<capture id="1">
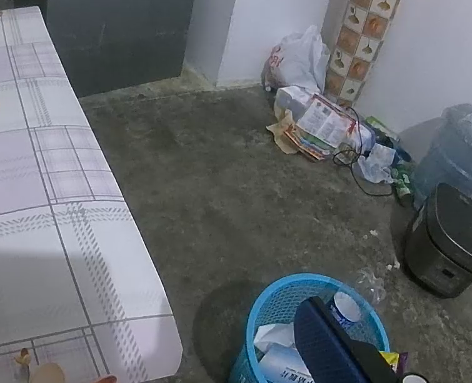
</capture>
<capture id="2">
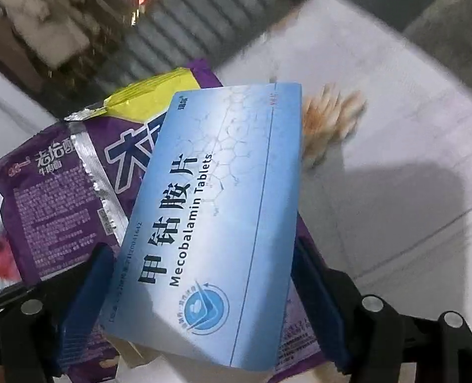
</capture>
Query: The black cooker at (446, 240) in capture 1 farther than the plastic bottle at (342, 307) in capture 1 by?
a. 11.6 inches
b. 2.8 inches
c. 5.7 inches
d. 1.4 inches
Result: a
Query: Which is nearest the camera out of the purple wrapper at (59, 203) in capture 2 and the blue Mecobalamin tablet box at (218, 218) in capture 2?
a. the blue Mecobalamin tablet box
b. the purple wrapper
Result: a
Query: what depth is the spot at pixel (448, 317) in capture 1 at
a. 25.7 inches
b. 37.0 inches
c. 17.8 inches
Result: b
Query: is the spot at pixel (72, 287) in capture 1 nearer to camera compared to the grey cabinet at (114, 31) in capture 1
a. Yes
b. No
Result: a
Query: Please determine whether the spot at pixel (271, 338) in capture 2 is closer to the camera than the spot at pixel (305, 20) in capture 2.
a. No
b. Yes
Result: b
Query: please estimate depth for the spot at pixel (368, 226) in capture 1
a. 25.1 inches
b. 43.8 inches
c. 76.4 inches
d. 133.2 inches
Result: b
